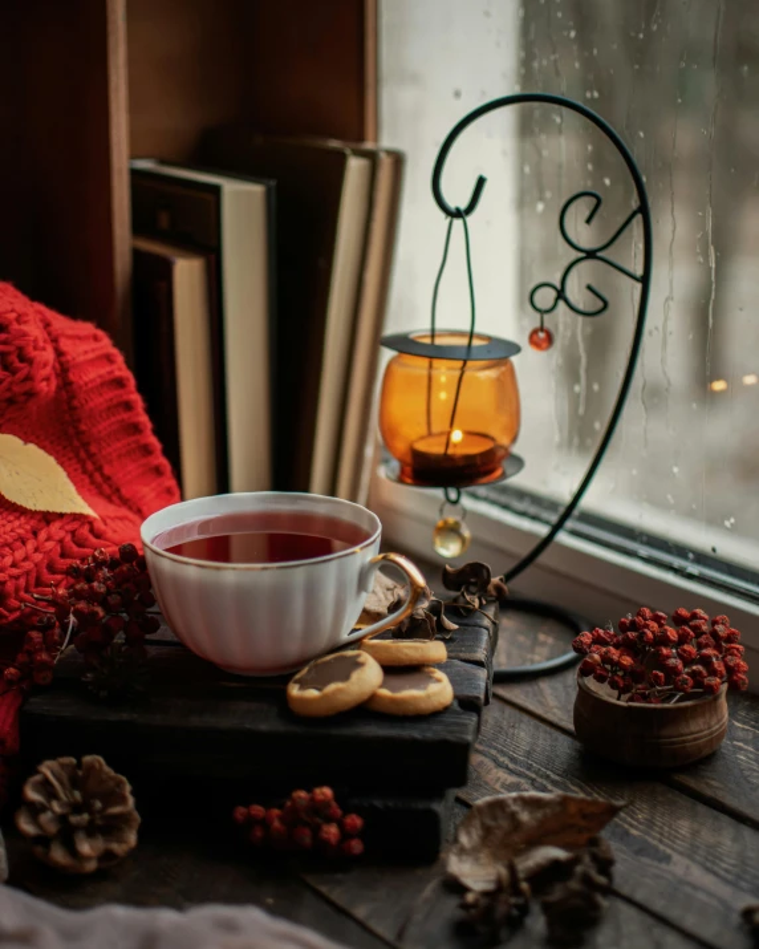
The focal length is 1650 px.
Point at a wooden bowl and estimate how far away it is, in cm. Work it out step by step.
Location: (648, 728)
Edges: (575, 721), (725, 734)
Span in the image = sqrt((725 - 575)^2 + (734 - 721)^2) = 151 px
Real span: about 6.8 cm
Distance = focal length * real span / span in the image = 1650 * 6.8 / 151 = 74.3 cm
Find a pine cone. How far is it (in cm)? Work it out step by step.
Location: (78, 815)
Edges: (27, 782), (133, 848)
Span in the image = sqrt((133 - 27)^2 + (848 - 782)^2) = 125 px
Real span: about 5.2 cm
Distance = focal length * real span / span in the image = 1650 * 5.2 / 125 = 68.6 cm
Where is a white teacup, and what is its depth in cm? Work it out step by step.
Location: (268, 592)
Edges: (151, 576), (419, 592)
Span in the image = sqrt((419 - 151)^2 + (592 - 576)^2) = 268 px
Real span: about 11.5 cm
Distance = focal length * real span / span in the image = 1650 * 11.5 / 268 = 70.8 cm
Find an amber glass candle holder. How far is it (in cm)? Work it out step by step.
Location: (450, 408)
Edges: (449, 331), (450, 486)
Span in the image = sqrt((450 - 449)^2 + (486 - 331)^2) = 155 px
Real span: about 7.8 cm
Distance = focal length * real span / span in the image = 1650 * 7.8 / 155 = 83.0 cm
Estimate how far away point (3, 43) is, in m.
0.95
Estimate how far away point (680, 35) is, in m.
0.86
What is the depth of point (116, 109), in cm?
88.4
